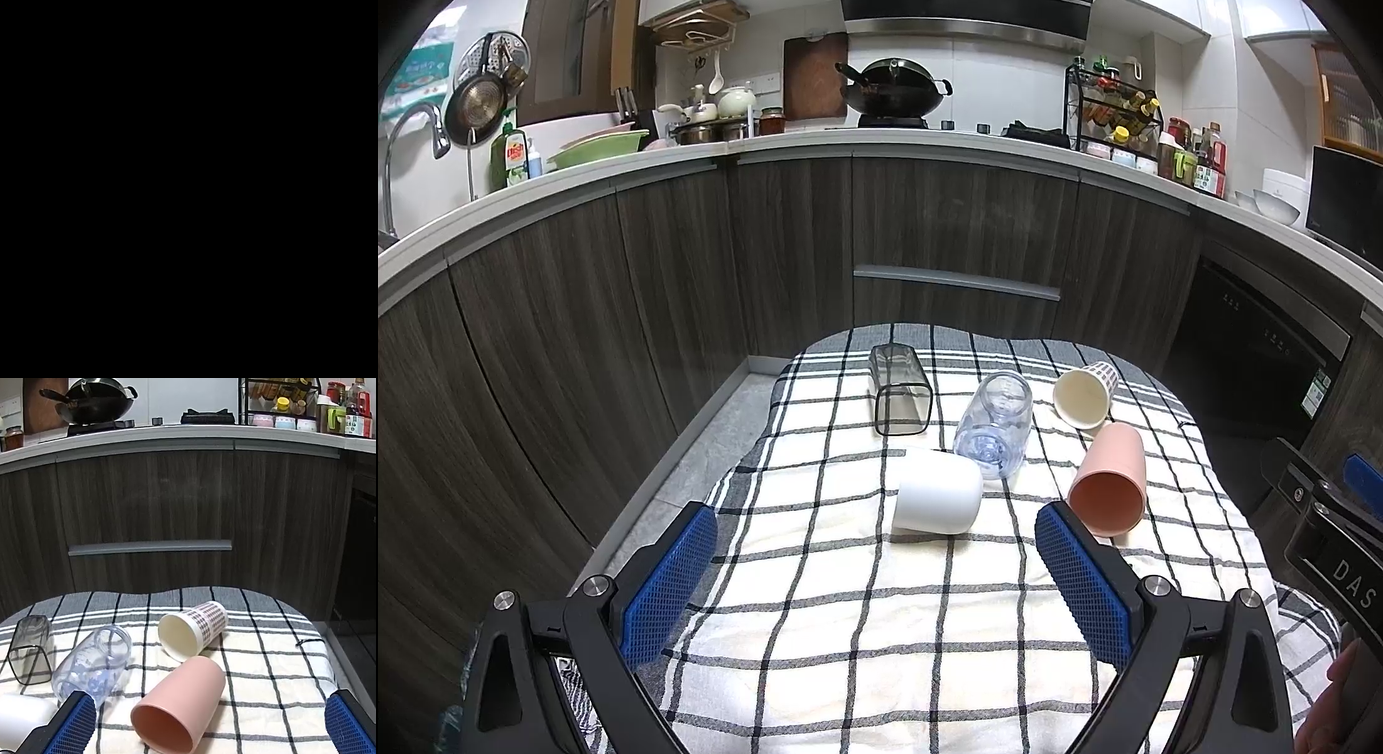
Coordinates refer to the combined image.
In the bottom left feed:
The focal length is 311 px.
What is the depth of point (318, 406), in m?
1.077
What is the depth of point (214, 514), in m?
1.006
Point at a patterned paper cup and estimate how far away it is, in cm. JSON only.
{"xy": [193, 629], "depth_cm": 41.1}
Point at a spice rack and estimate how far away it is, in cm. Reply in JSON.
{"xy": [278, 389], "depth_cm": 110.8}
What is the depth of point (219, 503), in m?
0.987
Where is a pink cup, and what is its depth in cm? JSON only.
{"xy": [179, 706], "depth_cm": 28.3}
